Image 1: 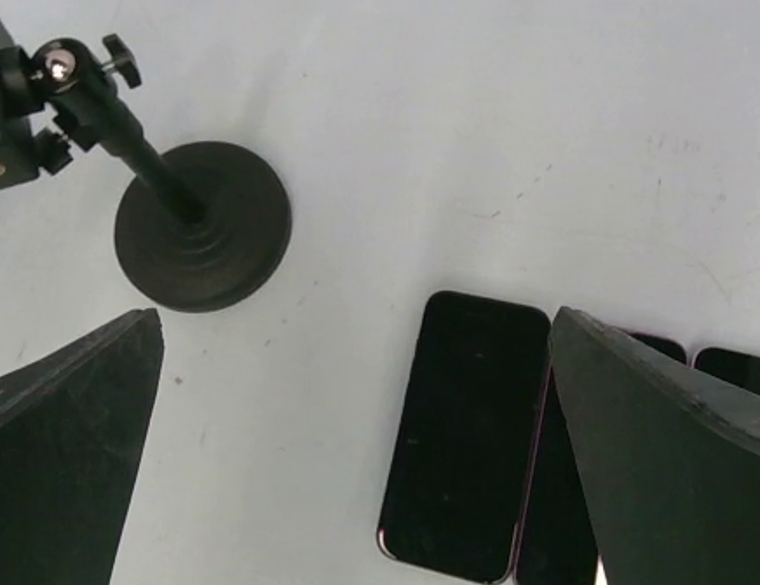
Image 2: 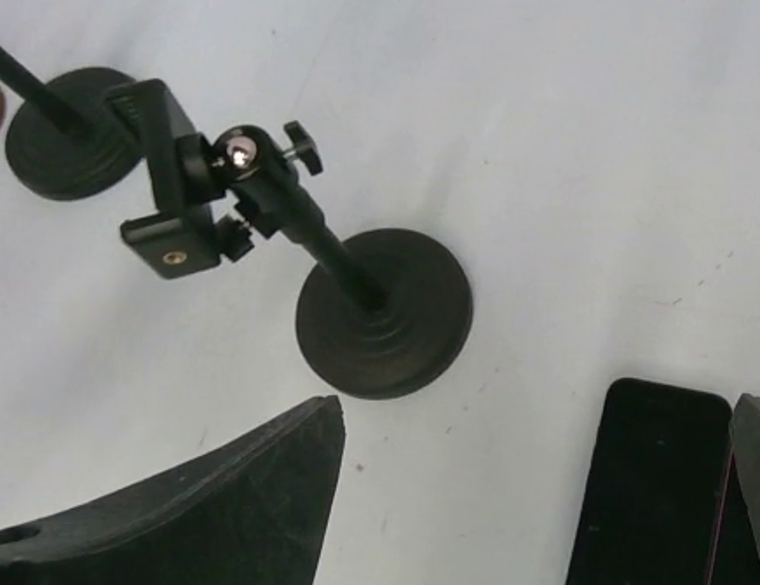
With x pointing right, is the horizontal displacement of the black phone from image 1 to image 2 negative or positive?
positive
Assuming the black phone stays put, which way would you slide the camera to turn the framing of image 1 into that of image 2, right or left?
left
